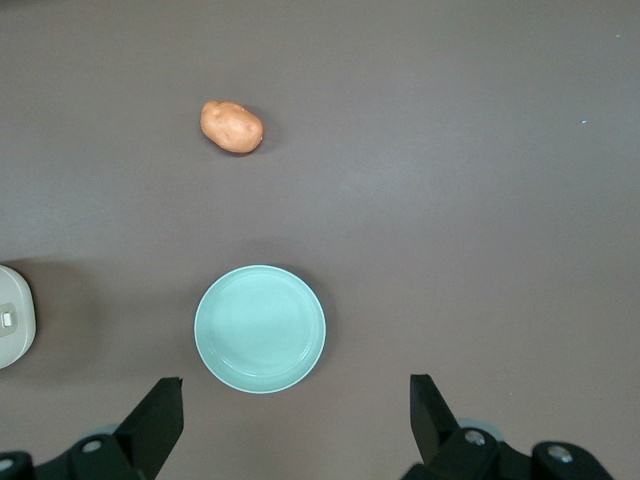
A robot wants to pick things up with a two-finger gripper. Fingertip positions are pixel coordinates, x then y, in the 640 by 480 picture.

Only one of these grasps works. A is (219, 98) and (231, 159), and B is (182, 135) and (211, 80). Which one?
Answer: A

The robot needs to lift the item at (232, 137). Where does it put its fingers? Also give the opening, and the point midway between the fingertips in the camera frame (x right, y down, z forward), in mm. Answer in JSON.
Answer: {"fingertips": [[216, 152], [248, 104]], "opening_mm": 85, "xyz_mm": [-135, -165, 564]}

